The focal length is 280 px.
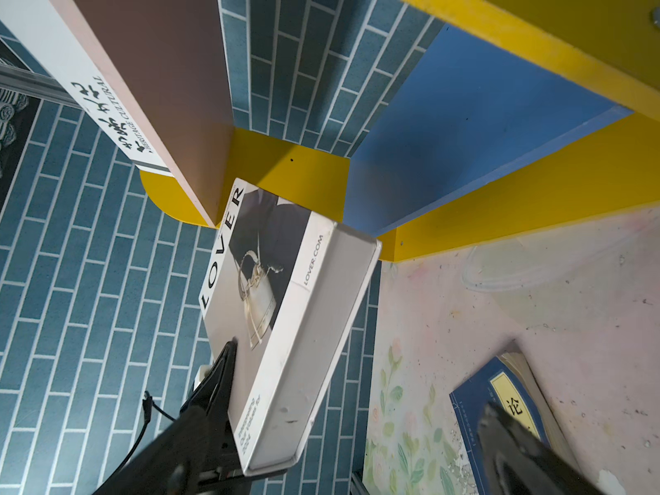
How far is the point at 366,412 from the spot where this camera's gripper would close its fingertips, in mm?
718

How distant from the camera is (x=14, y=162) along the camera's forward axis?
614 mm

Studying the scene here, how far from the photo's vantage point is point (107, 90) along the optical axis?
0.204 m

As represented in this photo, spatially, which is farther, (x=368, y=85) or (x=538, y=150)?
(x=368, y=85)

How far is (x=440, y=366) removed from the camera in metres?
0.439

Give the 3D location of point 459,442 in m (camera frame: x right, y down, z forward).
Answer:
(0.181, 0.256, 0.374)

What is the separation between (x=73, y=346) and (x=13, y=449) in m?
0.185

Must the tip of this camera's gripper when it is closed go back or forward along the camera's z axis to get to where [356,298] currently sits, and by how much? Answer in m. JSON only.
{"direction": "forward", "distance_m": 0.068}

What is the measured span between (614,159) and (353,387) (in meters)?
0.655

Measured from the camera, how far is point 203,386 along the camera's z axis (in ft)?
0.758

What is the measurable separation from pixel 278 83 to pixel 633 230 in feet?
1.818

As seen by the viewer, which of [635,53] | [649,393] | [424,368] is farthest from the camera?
[424,368]

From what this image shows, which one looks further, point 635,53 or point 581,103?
point 581,103

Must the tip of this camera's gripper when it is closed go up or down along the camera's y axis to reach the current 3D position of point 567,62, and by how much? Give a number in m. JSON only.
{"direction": "up", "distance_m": 0.129}

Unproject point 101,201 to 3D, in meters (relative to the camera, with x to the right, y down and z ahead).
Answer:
(-0.508, -0.094, 0.641)

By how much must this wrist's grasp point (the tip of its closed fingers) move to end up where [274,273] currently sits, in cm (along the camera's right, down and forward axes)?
(-4.0, -3.7, 10.4)

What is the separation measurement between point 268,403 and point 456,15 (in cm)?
20.8

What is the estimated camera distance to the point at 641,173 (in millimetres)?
229

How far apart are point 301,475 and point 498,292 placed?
61.2 cm

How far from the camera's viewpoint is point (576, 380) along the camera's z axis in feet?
0.828

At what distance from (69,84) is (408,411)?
58.9 centimetres

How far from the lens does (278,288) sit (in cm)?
18.7

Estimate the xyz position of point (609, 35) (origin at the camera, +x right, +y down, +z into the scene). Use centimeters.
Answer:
(12.2, -8.7, 12.2)

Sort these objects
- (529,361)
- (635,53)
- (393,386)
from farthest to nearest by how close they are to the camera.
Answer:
(393,386), (529,361), (635,53)

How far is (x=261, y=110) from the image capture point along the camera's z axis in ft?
2.066

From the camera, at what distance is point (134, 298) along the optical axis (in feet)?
2.036

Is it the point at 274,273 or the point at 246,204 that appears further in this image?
the point at 246,204
